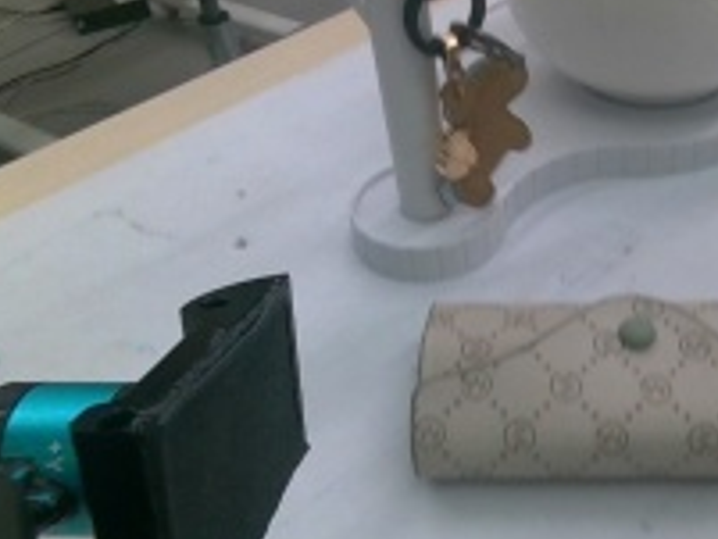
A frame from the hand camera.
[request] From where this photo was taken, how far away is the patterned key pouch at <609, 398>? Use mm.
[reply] 202 millimetres.
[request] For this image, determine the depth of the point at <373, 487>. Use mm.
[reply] 229 millimetres.
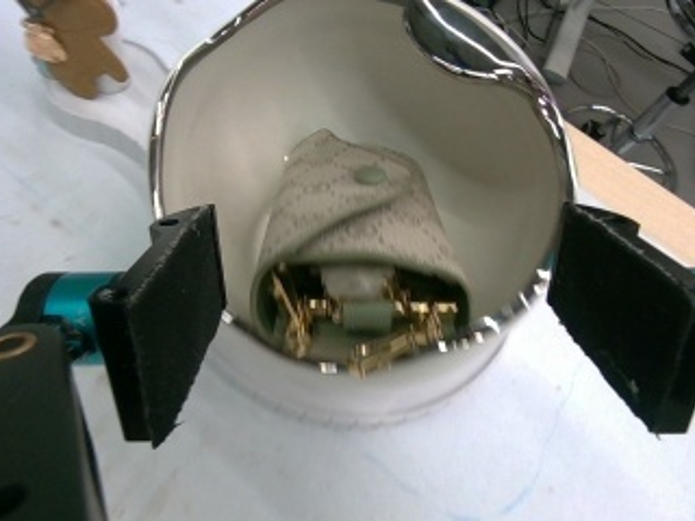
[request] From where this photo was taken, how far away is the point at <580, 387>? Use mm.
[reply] 224 millimetres.
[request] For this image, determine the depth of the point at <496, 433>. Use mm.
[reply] 205 millimetres.
